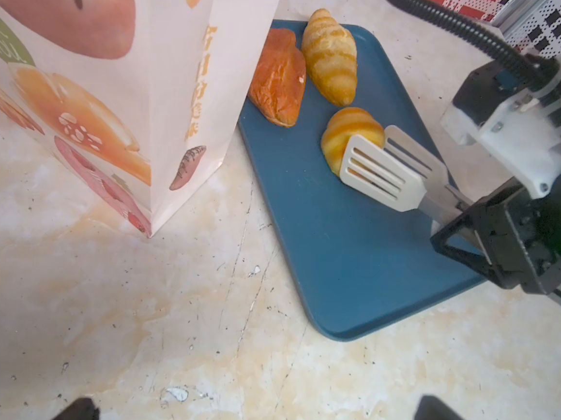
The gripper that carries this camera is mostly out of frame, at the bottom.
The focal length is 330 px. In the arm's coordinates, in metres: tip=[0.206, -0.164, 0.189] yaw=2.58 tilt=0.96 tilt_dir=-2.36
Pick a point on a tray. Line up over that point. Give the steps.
Tray: pixel (337, 271)
Spot straight below the gripper: (179, 408)
Error right in the image ~ 0.146 m
Error up in the image ~ 0.115 m
Image right, in the arm's axes = (cos(yaw), sin(yaw)) = (cos(2.58), sin(2.58)) = (-0.846, 0.533)
Image up, in the arm's axes = (-sin(yaw), cos(yaw)) = (-0.533, -0.846)
Move = error right * image right + error up * image up = 0.146 * (-0.846, 0.533) + 0.115 * (-0.533, -0.846) = (-0.185, -0.019) m
New position = tip + move = (0.206, -0.164) + (-0.185, -0.019) = (0.021, -0.183) m
Length of the move = sqrt((-0.185)**2 + (-0.019)**2) = 0.186 m
Lined up before the move (within 0.02 m)? 0.186 >= 0.02, so no
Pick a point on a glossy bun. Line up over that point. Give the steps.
Glossy bun: pixel (344, 134)
Spot straight below the gripper: (179, 408)
Error right in the image ~ 0.139 m
Error up in the image ~ 0.237 m
Image right, in the arm's axes = (cos(yaw), sin(yaw)) = (cos(2.58), sin(2.58)) = (-0.846, 0.533)
Image up, in the arm's axes = (-sin(yaw), cos(yaw)) = (-0.533, -0.846)
Move = error right * image right + error up * image up = 0.139 * (-0.846, 0.533) + 0.237 * (-0.533, -0.846) = (-0.244, -0.126) m
New position = tip + move = (0.206, -0.164) + (-0.244, -0.126) = (-0.038, -0.290) m
Length of the move = sqrt((-0.244)**2 + (-0.126)**2) = 0.275 m
Lined up before the move (within 0.02 m)? 0.275 >= 0.02, so no
